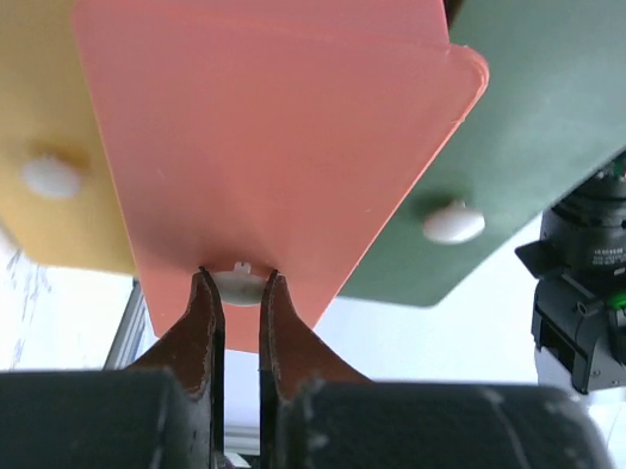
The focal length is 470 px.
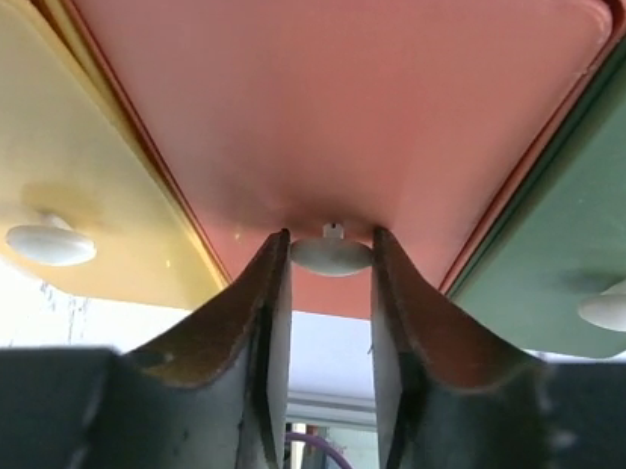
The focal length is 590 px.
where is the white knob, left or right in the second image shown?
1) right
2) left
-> 2
